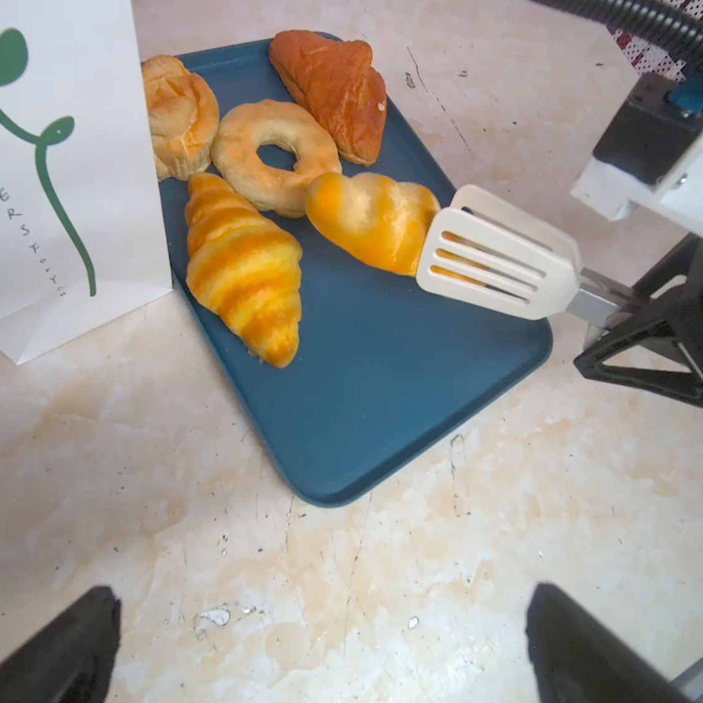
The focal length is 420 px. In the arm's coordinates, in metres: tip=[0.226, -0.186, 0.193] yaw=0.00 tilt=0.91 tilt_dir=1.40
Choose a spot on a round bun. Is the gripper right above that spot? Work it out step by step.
Round bun: at (181, 116)
Spot straight below the gripper: (253, 589)
Error right in the image ≈ -0.074 m
Error up in the image ≈ 0.292 m
Image right, in the arm's axes = (cos(yaw), sin(yaw)) = (cos(0.00), sin(0.00)) = (1.000, 0.000)
Image up, in the arm's axes = (-sin(yaw), cos(yaw)) = (0.000, 1.000)
Move = error right × image right + error up × image up = -0.074 × (1.000, 0.000) + 0.292 × (0.000, 1.000) = (-0.074, 0.292) m
New position = tip + move = (0.226, -0.186) + (-0.074, 0.292) = (0.152, 0.106) m
Length of the move = √((-0.074)² + 0.292²) = 0.301 m
Lined up (within 0.02 m)? 0.301 ≥ 0.02, so no
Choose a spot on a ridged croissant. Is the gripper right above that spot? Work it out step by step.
Ridged croissant: at (242, 272)
Spot straight below the gripper: (253, 589)
Error right in the image ≈ -0.022 m
Error up in the image ≈ 0.177 m
Image right, in the arm's axes = (cos(yaw), sin(yaw)) = (cos(0.00), sin(0.00)) = (1.000, 0.000)
Image up, in the arm's axes = (-sin(yaw), cos(yaw)) = (0.000, 1.000)
Move = error right × image right + error up × image up = -0.022 × (1.000, 0.000) + 0.177 × (0.000, 1.000) = (-0.022, 0.177) m
New position = tip + move = (0.226, -0.186) + (-0.022, 0.177) = (0.204, -0.009) m
Length of the move = √((-0.022)² + 0.177²) = 0.178 m
Lined up (within 0.02 m)? 0.178 ≥ 0.02, so no
